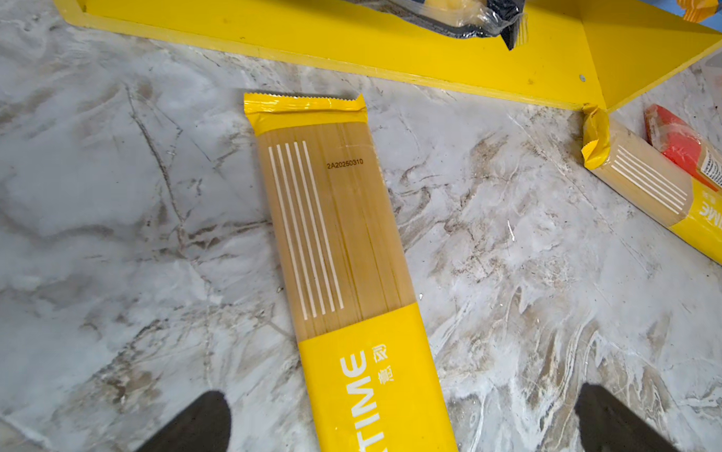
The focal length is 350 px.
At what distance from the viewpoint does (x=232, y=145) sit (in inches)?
10.13

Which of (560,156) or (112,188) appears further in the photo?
(560,156)

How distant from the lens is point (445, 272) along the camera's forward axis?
0.924ft

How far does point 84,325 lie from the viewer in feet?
0.69

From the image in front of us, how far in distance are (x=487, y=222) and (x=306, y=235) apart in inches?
6.40

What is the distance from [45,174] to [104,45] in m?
0.09

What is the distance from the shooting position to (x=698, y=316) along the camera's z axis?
14.31 inches

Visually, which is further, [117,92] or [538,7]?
[538,7]

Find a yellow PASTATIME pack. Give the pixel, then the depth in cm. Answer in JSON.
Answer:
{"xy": [339, 234], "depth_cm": 24.4}

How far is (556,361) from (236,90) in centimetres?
33.0

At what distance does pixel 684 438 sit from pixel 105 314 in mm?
491

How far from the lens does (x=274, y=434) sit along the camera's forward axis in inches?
8.86

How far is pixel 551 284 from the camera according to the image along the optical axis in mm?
309

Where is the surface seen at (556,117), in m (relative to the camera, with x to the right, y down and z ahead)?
(0.222, -0.114, 0.368)

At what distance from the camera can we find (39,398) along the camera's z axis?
198mm

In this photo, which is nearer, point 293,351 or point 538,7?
point 293,351

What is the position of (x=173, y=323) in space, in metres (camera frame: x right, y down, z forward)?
(-0.106, 0.052, 0.222)

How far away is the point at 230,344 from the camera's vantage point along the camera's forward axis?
229mm
